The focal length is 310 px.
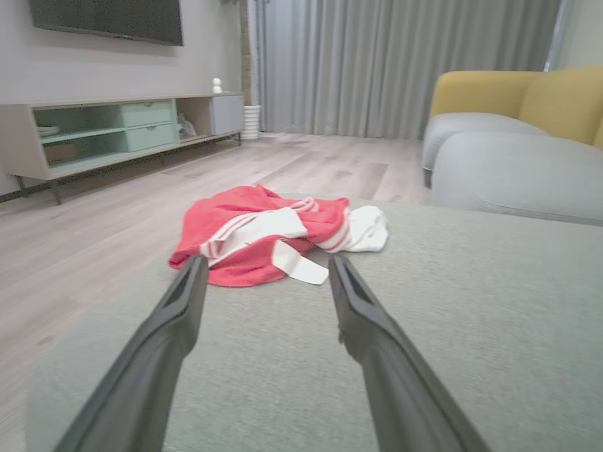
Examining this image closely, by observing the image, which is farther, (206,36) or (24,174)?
(206,36)

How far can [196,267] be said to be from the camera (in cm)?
9.4

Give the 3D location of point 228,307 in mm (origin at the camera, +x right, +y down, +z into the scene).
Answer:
(-66, 74, 270)

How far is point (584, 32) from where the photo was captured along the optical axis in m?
2.368

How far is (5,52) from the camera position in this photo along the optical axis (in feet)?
4.619

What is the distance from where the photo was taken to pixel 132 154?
1854 millimetres

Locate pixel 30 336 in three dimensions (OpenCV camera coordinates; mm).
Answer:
(-689, 283, 682)

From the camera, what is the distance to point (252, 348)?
232 millimetres

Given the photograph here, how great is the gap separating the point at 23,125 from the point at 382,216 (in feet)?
5.752

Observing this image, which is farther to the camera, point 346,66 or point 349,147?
point 346,66

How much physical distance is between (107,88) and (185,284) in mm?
2509

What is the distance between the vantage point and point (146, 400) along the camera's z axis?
0.056 m

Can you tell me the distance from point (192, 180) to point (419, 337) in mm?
1943

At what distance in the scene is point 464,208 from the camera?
2.413 ft

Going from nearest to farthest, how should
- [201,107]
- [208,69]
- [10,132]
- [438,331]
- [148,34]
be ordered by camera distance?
[438,331] → [10,132] → [148,34] → [201,107] → [208,69]

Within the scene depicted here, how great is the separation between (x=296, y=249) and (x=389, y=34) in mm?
3739

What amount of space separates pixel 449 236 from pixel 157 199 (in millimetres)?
1566

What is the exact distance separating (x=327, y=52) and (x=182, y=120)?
1963mm

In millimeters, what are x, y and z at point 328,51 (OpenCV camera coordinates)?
(300, -1961, 3563)

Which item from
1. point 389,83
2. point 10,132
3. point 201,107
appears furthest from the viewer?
point 389,83

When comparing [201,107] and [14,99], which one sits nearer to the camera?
[14,99]

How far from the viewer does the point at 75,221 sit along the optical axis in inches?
51.67

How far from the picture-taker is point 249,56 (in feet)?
10.481
